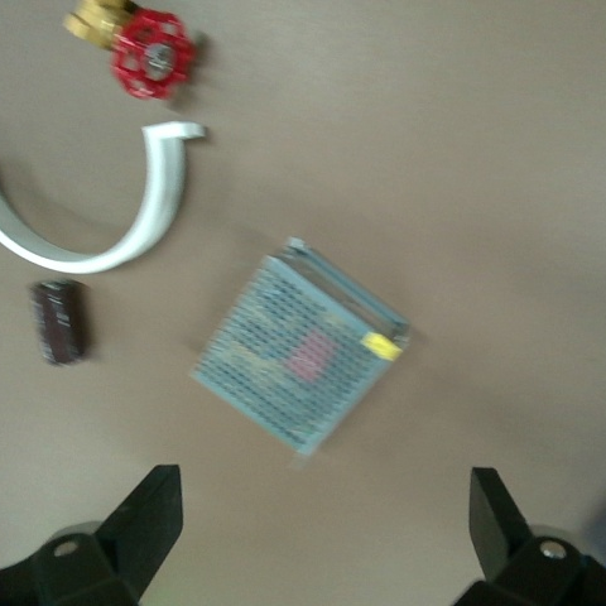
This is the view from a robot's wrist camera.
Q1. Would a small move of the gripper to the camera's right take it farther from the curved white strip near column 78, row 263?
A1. yes

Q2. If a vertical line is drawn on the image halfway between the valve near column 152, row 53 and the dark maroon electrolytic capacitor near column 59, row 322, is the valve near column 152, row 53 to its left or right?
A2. right

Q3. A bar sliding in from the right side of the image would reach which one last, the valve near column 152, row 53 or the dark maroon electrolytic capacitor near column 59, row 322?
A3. the dark maroon electrolytic capacitor

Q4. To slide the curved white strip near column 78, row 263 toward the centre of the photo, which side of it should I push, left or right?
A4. left

